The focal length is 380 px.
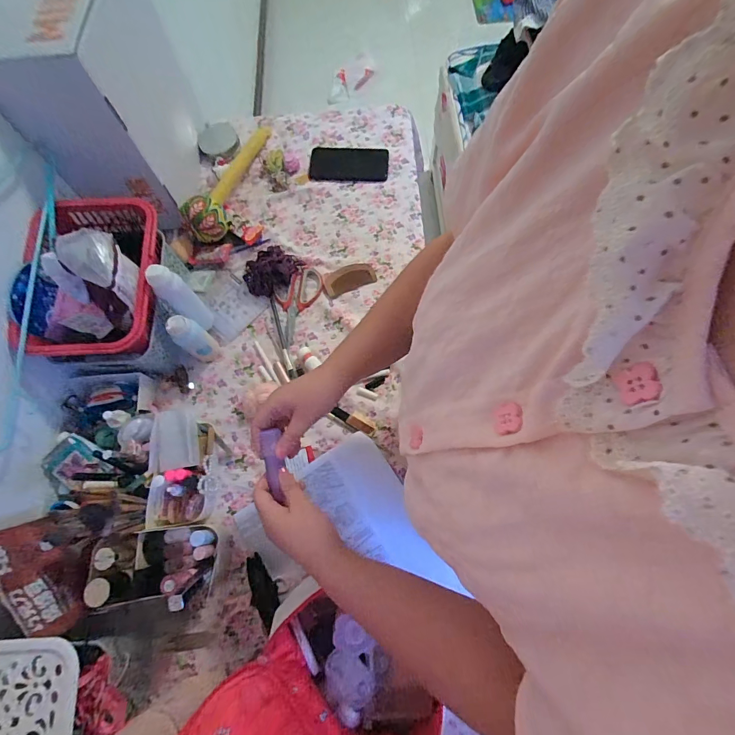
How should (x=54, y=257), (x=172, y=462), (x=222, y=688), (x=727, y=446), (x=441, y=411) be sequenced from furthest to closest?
(x=172, y=462)
(x=54, y=257)
(x=222, y=688)
(x=441, y=411)
(x=727, y=446)

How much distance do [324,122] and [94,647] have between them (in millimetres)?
931

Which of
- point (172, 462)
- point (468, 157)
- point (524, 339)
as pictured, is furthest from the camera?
point (172, 462)

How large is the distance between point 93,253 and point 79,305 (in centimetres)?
15.4

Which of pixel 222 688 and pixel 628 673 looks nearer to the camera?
pixel 628 673

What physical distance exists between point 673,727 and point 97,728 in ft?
1.691

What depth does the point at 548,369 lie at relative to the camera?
18.0 cm

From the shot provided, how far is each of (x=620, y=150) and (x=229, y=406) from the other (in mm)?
591

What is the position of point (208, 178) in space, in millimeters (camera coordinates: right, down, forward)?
(-325, -388, 772)

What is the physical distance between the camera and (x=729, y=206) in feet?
0.415

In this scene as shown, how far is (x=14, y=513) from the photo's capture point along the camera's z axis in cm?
50.5

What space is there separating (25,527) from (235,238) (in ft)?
1.751

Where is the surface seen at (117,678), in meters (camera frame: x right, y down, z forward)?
(-0.293, 0.364, 0.441)

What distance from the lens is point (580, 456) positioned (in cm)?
16.7

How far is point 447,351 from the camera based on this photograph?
23.5 centimetres

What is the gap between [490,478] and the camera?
0.648ft

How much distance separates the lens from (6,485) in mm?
499

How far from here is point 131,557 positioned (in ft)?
1.602

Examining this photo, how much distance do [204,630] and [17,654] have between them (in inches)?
8.14

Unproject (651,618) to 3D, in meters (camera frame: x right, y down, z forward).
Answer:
(0.103, 0.091, 0.137)

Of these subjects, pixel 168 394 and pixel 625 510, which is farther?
pixel 168 394

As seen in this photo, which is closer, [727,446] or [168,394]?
[727,446]

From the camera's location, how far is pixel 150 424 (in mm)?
533
